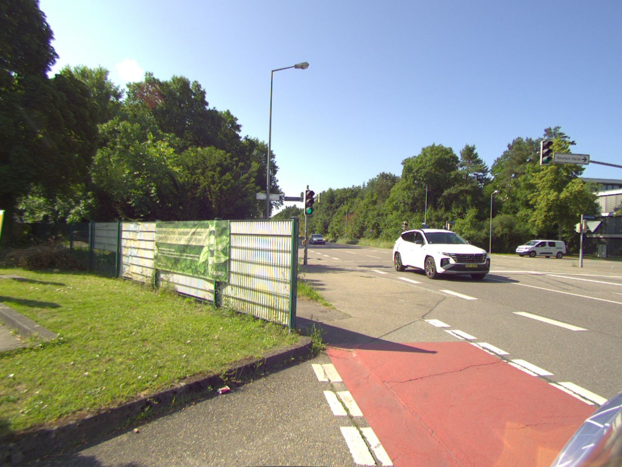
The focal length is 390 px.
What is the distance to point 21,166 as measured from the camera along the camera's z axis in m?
12.3

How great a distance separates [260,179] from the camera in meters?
70.7

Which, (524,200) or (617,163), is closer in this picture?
(617,163)

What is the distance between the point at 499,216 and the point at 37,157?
4949 cm

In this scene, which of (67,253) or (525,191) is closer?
(67,253)

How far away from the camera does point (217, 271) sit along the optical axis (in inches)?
256

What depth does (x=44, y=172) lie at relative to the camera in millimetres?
13113

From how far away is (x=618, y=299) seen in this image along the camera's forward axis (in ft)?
29.5

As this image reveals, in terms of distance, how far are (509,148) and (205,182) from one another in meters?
60.5

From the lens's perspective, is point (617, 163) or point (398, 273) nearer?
point (398, 273)

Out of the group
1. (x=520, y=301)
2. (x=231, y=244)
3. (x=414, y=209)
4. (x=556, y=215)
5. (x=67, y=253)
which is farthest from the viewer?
(x=414, y=209)

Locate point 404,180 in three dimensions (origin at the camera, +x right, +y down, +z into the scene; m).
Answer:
(15.94, -8.70, 67.05)

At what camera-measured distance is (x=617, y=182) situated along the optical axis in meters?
71.5

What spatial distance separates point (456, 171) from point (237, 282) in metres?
56.6

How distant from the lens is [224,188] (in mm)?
15142

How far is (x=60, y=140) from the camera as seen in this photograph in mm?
13602

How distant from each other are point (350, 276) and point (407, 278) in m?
1.86

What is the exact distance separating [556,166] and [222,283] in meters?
48.8

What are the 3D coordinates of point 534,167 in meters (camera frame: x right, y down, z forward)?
(27.79, -7.98, 49.80)

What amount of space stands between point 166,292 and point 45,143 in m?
9.11

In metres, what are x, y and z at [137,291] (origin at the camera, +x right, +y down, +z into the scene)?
(-3.50, 1.13, 7.61)

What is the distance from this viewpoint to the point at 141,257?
357 inches

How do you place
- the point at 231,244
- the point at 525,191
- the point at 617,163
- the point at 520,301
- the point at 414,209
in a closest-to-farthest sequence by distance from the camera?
the point at 231,244 < the point at 520,301 < the point at 617,163 < the point at 525,191 < the point at 414,209
